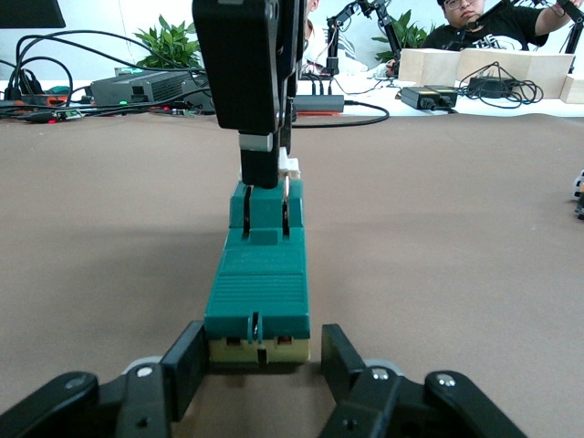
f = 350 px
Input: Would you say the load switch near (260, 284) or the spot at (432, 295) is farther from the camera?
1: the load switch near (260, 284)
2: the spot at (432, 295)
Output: 2
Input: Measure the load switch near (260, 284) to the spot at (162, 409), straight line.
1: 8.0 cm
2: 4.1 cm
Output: 1
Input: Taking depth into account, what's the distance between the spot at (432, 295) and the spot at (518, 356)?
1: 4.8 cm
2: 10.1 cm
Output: 1
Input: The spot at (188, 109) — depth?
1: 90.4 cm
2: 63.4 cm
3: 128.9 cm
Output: 2
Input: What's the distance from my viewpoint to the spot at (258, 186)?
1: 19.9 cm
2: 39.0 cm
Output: 1
